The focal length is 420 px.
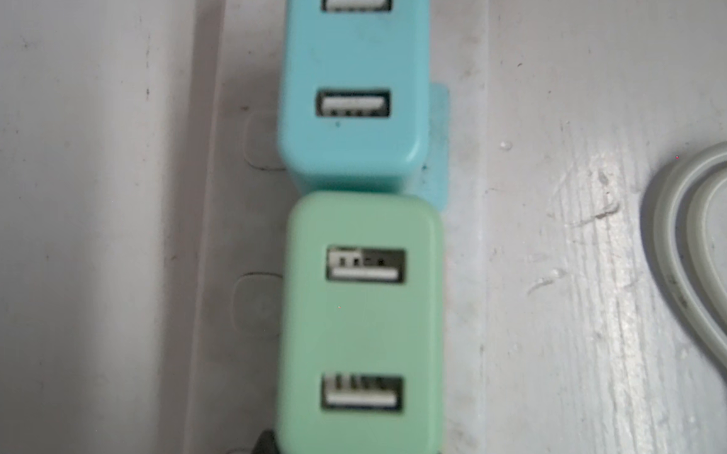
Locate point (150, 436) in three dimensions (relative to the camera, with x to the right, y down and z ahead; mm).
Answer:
(-70, 64, 139)

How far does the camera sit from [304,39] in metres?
0.07

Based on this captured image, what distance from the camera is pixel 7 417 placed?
13.9cm

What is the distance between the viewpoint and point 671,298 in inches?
5.62

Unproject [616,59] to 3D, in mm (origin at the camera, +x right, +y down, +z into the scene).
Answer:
(87, -55, 149)

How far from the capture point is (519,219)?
144 mm

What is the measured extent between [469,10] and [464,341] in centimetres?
8.5

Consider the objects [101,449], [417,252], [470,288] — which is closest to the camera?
[417,252]

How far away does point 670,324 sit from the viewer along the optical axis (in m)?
0.14

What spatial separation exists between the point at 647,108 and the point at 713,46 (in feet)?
0.10

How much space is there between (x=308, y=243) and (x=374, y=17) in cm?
3.8

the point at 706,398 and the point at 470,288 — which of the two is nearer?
the point at 470,288

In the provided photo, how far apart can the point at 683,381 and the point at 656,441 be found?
19 mm

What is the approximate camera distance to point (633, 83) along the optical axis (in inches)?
5.84

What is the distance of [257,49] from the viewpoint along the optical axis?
0.384 ft

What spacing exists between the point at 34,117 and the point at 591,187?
0.20 metres

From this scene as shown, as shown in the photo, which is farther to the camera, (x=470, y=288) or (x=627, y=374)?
(x=627, y=374)

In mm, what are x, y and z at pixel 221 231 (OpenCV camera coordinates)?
(-39, 1, 115)

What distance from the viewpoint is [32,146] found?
0.15 m

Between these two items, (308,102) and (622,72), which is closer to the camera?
(308,102)

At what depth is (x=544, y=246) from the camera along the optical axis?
144 millimetres

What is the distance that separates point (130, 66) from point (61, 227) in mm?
59

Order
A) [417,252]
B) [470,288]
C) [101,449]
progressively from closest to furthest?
[417,252], [470,288], [101,449]
